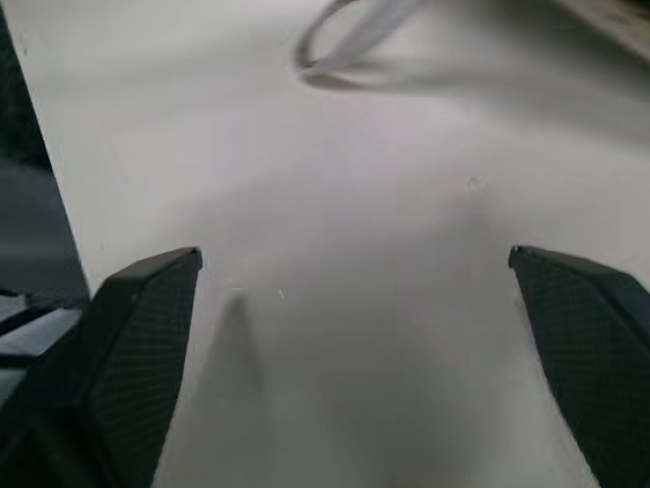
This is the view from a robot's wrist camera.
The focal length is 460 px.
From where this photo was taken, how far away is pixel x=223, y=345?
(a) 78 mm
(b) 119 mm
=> b
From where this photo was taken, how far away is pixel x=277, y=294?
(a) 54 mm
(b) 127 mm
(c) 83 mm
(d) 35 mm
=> b
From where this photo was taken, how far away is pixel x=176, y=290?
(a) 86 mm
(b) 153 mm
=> a
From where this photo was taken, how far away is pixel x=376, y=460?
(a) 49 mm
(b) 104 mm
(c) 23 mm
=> b
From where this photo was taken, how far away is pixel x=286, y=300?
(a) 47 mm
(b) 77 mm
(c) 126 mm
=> c
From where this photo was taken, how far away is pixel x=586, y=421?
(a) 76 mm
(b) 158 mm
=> a
